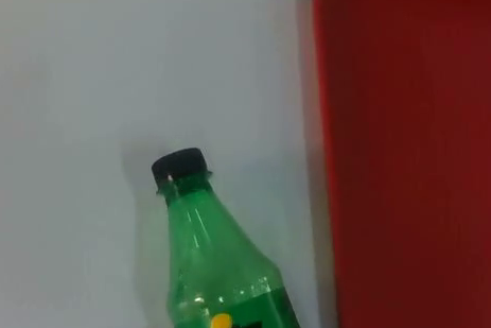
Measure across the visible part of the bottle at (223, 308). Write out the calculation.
True size ≈ 5.7 cm
Edge pixels: (174, 326), (284, 287)
Apparent size = sqrt((284 - 174)^2 + (326 - 287)^2) = 117 px
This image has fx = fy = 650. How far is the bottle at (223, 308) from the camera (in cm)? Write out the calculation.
Depth = focal length * true size / apparent size = 650 * 5.7 / 117 = 31.7 cm
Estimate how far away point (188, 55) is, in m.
0.401
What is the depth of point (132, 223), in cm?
36.3
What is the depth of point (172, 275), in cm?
33.1
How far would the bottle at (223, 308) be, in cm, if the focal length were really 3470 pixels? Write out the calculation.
Depth = focal length * true size / apparent size = 3470 * 5.7 / 117 = 169.1 cm
